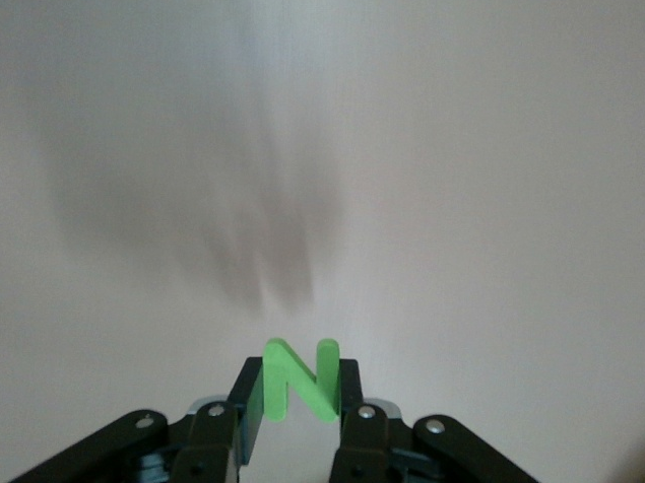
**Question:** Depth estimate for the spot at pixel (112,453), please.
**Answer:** Approximately 96 mm.

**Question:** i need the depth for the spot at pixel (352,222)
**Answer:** Approximately 209 mm.

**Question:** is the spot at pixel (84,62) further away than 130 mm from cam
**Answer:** Yes.

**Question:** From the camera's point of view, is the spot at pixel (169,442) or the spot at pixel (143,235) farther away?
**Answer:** The spot at pixel (143,235).

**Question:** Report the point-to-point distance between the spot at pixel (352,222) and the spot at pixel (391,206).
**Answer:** Approximately 22 mm.

